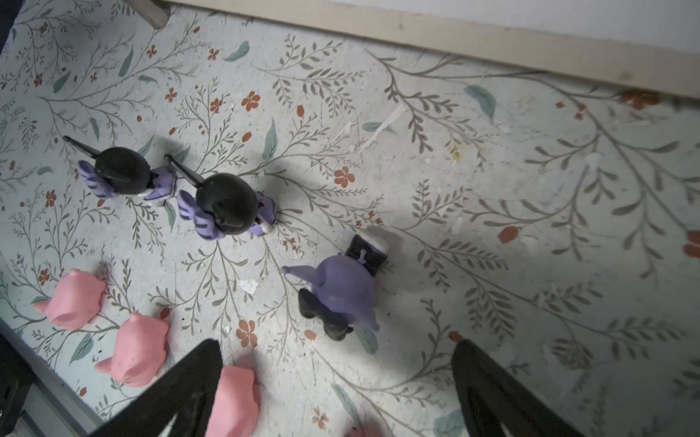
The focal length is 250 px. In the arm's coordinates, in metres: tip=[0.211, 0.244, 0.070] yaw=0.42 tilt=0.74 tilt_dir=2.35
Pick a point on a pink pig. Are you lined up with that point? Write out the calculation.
Pink pig: pixel (135, 363)
Spot straight below the gripper: (349, 336)
Offset right in the picture ≈ -0.157 m
Offset up in the picture ≈ -0.030 m
Picture right, in the arm's axes = (cos(yaw), sin(yaw)) = (cos(0.42), sin(0.42)) = (0.913, 0.408)
Picture up, in the arm's axes = (-sin(yaw), cos(yaw)) = (-0.408, 0.913)
Move = offset right × picture right + offset up × picture up = -0.157 × (0.913, 0.408) + (-0.030) × (-0.408, 0.913) = (-0.131, -0.091) m
New position = tip + move = (0.211, 0.244) + (-0.131, -0.091) = (0.080, 0.153) m
Length of the move = √((-0.131)² + (-0.091)²) = 0.160 m
Lined up (within 0.02 m)? 0.160 ≥ 0.02, so no
